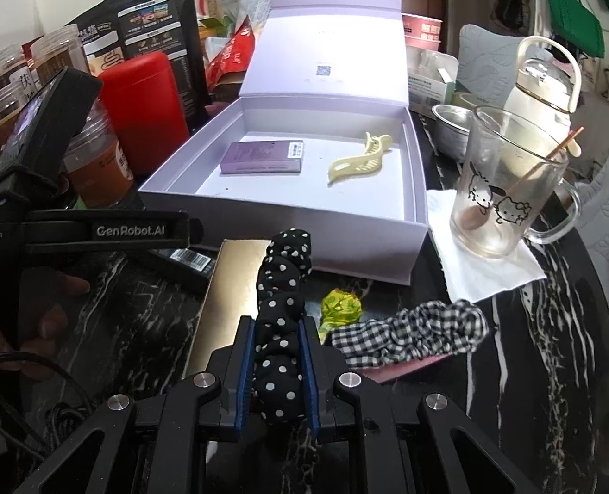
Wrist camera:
Question: Who's closer to the camera, the black polka-dot scrunchie at 283,304 or the surface at 444,236? Reply in plain English.
Answer: The black polka-dot scrunchie at 283,304 is closer.

Question: What's the depth to the yellow-green wrapper at 341,306? Reply in plain English.
Answer: Roughly 6.6 in.

Question: Could you figure out which of the purple pack at 265,158 and the open lilac box at 283,216 is farther away? Reply in plain English.
Answer: It's the purple pack.

Question: Find the depth of the surface at 366,249. Reply in plain English.
Answer: Around 7.4 in.

Question: What distance separates the checked scrunchie at 417,331 from the camera? Reply in plain English.
Answer: Depth: 5.5 in.

Question: The gold flat box at 232,299 is how far from the camera? Reply in plain English.
Answer: Around 6.1 in.

